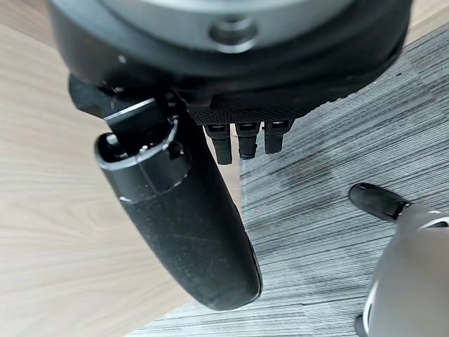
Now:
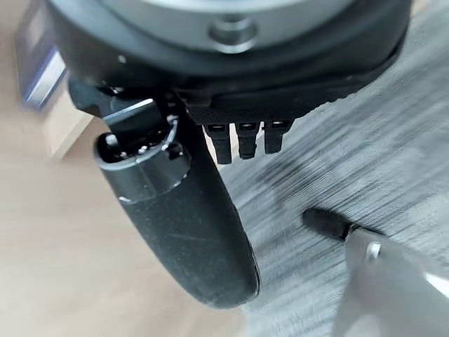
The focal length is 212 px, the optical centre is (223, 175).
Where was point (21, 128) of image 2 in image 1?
hidden
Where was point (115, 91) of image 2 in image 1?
on the gripper
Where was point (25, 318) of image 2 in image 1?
[94, 230]
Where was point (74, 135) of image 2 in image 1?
hidden
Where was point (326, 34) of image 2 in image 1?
on the gripper
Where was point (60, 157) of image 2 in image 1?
hidden
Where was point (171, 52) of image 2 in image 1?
on the gripper
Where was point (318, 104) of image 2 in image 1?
on the gripper
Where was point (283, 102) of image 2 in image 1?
on the gripper
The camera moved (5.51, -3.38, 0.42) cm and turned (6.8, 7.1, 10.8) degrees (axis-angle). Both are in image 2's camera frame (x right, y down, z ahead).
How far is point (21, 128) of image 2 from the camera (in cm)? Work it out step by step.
Match in image 1: hidden, so can't triangulate
Depth ~ 36.9 cm
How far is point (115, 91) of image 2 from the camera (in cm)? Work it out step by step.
Match in image 1: it moves with the camera, so can't triangulate
Depth ~ 5.6 cm
